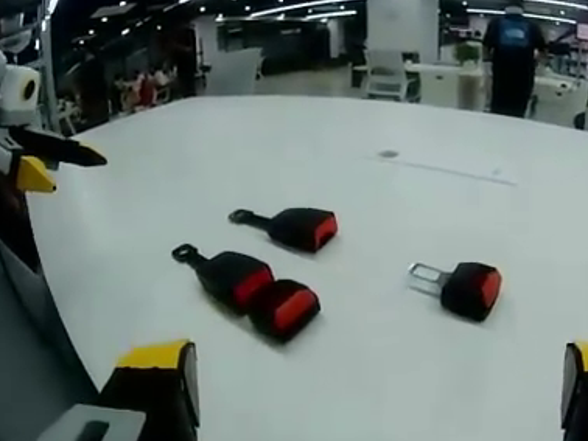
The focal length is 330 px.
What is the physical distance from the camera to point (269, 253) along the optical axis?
371 mm

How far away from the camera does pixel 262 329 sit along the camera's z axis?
26.5 centimetres

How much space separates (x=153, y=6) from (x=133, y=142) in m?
6.355

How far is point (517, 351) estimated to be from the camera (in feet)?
0.643

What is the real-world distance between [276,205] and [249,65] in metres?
1.458

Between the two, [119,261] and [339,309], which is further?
[119,261]

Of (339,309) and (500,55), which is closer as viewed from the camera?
(339,309)

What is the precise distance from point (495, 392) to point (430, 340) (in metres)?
0.069

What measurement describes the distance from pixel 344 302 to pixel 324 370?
0.252 ft

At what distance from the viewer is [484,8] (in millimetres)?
4334

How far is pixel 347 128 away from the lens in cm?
86.0

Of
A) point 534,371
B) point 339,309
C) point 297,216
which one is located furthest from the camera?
point 297,216

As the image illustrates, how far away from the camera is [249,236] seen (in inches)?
16.20

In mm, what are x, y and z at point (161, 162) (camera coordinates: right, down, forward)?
(-335, -137, 760)

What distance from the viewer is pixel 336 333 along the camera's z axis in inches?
10.10

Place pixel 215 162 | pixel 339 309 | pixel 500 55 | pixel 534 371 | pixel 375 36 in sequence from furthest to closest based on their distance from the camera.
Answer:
pixel 375 36
pixel 500 55
pixel 215 162
pixel 339 309
pixel 534 371

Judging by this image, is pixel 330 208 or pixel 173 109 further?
pixel 173 109

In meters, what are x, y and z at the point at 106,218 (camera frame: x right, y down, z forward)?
(-0.335, 0.000, 0.512)

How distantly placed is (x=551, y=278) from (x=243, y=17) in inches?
286.99

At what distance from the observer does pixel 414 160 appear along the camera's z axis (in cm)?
58.7

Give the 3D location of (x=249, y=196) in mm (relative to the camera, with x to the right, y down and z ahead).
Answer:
(-71, -37, 519)

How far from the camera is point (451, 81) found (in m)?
2.787

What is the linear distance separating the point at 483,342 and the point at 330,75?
5.922m
